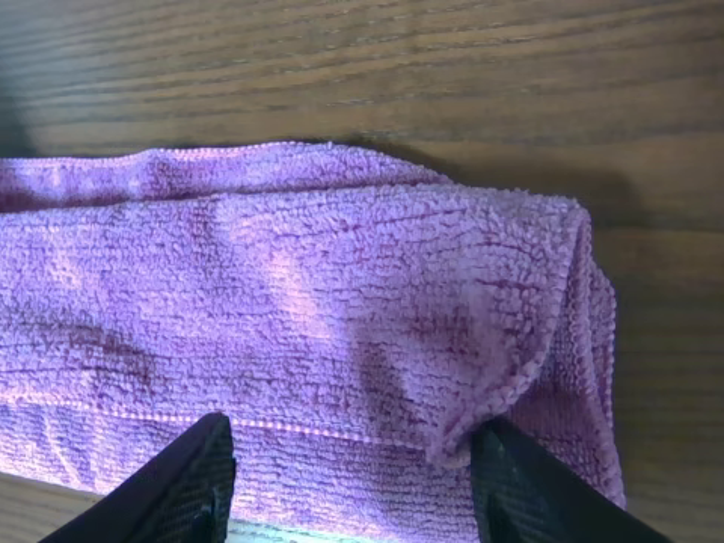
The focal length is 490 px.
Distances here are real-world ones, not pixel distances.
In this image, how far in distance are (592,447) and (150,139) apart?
7.28 inches

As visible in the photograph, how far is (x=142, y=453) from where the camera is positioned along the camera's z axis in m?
0.149

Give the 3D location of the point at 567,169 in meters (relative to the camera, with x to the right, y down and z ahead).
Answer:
(0.059, -0.029, 0.143)

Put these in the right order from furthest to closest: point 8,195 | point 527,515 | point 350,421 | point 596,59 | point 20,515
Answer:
point 8,195 → point 20,515 → point 596,59 → point 350,421 → point 527,515

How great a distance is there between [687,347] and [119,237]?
16.5 cm

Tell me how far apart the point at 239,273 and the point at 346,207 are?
38 mm

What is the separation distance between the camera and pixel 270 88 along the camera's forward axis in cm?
18.0

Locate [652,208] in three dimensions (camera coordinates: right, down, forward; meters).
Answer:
(0.079, -0.017, 0.134)

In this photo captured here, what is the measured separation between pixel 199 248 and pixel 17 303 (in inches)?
2.90

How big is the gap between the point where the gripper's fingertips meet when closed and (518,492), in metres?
0.035

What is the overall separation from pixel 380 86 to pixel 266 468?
12.5 centimetres

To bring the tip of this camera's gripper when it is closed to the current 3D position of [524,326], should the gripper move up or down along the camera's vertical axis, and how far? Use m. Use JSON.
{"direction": "up", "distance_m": 0.023}

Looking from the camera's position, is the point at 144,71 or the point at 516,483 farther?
the point at 144,71

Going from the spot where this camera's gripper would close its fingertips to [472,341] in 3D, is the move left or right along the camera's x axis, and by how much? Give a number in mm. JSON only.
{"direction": "right", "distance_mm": 28}

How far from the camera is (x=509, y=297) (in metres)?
0.106

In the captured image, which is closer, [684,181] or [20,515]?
[684,181]

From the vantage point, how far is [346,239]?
12.7 cm

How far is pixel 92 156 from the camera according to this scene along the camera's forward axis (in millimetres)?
202

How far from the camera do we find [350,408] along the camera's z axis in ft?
0.402

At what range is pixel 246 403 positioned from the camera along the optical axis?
0.432 ft

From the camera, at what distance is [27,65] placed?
0.744 ft

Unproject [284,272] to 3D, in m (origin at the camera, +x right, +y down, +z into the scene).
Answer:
(-0.021, 0.000, 0.134)

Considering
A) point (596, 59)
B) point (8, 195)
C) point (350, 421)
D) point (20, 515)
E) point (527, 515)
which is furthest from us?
point (8, 195)

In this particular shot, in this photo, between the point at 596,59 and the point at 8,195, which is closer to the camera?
the point at 596,59

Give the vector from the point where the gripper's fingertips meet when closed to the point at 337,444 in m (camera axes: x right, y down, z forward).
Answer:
(-0.003, 0.010, 0.030)

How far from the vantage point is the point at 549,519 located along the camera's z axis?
6.1cm

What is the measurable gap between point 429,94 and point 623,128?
5.9cm
